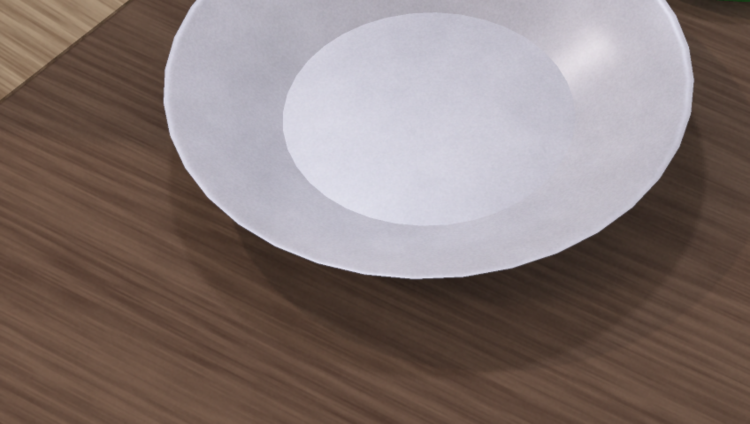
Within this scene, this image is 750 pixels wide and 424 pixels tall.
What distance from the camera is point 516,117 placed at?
76.0 centimetres

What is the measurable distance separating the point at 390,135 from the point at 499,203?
0.144ft

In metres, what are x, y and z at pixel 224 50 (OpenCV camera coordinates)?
(-0.047, -0.051, 0.768)

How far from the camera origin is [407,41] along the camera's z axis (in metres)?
0.784

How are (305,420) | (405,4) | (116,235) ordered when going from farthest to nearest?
1. (405,4)
2. (116,235)
3. (305,420)

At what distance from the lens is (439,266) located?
27.56 inches

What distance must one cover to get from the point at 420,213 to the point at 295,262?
4.1 cm

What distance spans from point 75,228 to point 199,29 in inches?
3.00

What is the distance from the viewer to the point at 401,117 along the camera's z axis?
76.2 centimetres

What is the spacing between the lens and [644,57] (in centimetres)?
75.8

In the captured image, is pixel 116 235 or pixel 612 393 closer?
pixel 612 393

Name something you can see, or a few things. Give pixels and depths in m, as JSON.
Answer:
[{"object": "plate", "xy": [427, 124], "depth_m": 0.759}]

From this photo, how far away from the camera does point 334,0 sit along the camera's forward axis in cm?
79.0

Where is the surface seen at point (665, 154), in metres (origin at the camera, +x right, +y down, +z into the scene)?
(0.086, -0.017, 0.723)

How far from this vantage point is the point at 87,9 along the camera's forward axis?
80.3 centimetres

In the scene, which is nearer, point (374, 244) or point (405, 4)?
point (374, 244)

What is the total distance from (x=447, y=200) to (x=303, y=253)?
5.7 centimetres

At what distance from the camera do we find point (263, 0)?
782 millimetres
